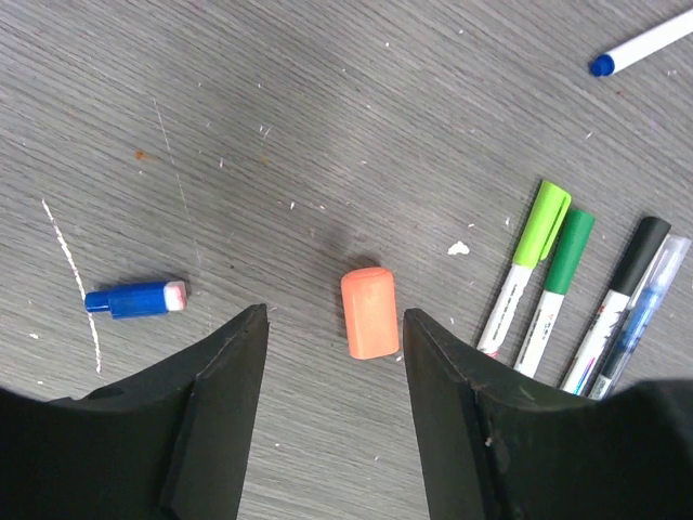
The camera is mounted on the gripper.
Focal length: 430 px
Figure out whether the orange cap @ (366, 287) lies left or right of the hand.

right

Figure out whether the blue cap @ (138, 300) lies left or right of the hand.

left

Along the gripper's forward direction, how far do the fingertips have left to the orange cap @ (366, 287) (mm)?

30

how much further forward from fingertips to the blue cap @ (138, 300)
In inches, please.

0.8

